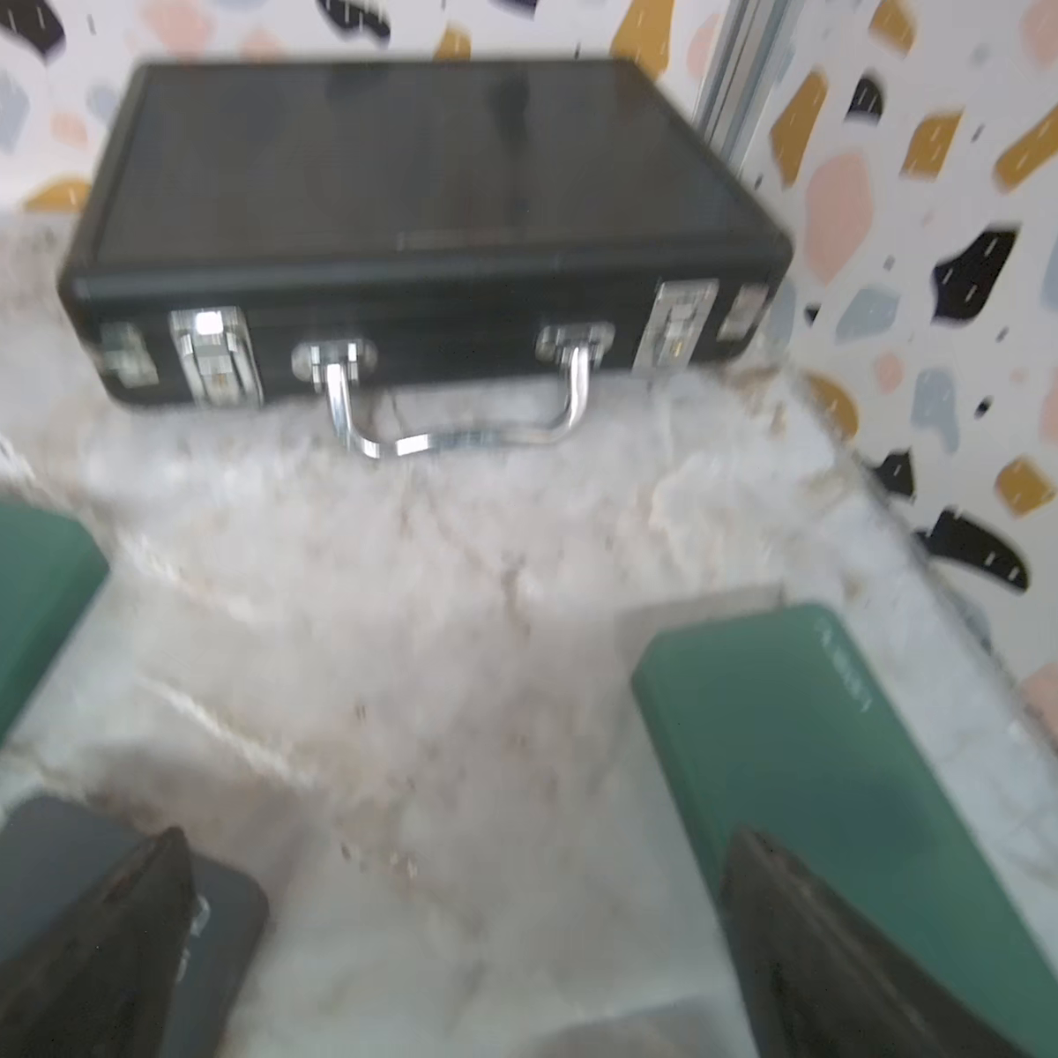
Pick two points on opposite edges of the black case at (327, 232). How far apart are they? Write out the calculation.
Real span ~ 28.4 cm
Endpoints: (75, 235), (777, 227)
Span in pixels = sqrt((777 - 75)**2 + (235 - 227)**2) = 702 px
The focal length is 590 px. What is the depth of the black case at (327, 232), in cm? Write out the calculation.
Distance = focal length * real span / span in pixels = 590 * 28.4 / 702 = 23.9 cm
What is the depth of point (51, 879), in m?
0.149
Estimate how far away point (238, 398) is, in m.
0.252
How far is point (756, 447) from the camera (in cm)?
27.3
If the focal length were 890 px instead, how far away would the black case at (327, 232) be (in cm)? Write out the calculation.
Distance = focal length * real span / span in pixels = 890 * 28.4 / 702 = 36.0 cm
